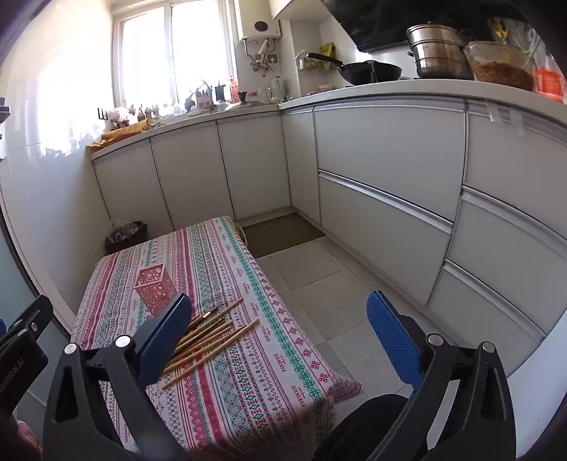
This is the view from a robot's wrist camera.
Distance of pixel (381, 311) from the lens? Reply in plain English.

Approximately 9.4 centimetres.

What distance separates pixel (125, 288) from the camera? Reply in plain English.

Approximately 53.6 centimetres.

Camera-to-pixel (234, 285) range? Reply in plain English.

Depth: 51.4 centimetres.

Distance of pixel (339, 98) from the lens? Reply in plain English.

68.7 centimetres, roughly.

Tell me the distance from the viewpoint to pixel (303, 142). Reply in plain English.

The camera is 109.2 centimetres from pixel (303, 142).

Estimate the distance that separates pixel (381, 311) and pixel (339, 98). Reply in plain English.

It comes to 83.0 centimetres.

I need to know: is pixel (183, 126) over 210 centimetres from the camera? Yes or no?

No.

How far is pixel (332, 210) from me, looking through this camera? Reply in plain English.

Pixel (332, 210) sits about 105.6 centimetres away.

